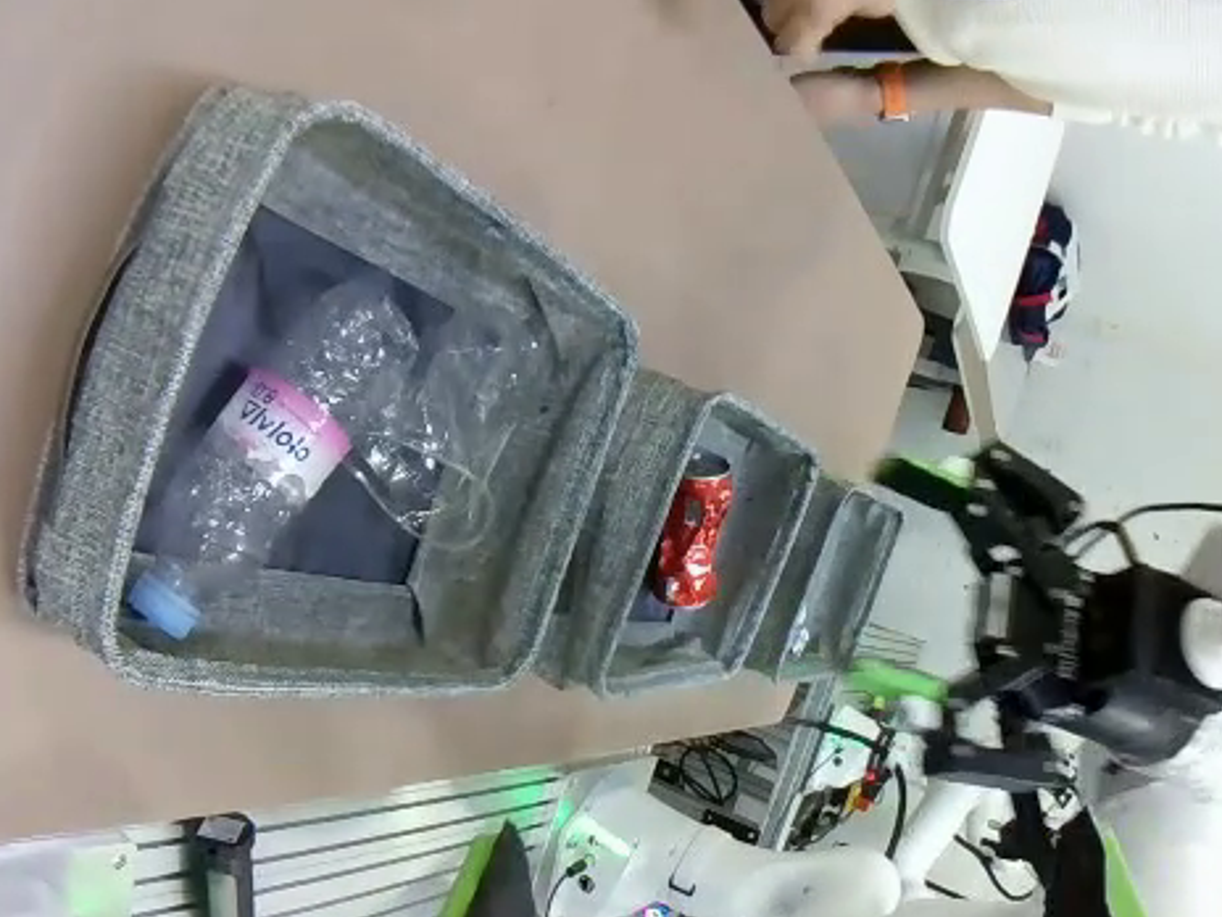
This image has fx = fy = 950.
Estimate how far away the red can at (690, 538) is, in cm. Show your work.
Physical size ≈ 12.8 cm
Endpoints: (679, 608), (705, 455)
Apparent size = √((705 - 679)² + (608 - 455)²) = 155 px
Depth = focal length · physical size / apparent size = 950 · 12.8 / 155 = 78.5 cm
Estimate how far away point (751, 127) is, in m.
0.691
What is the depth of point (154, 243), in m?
0.278
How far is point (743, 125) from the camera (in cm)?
67.6
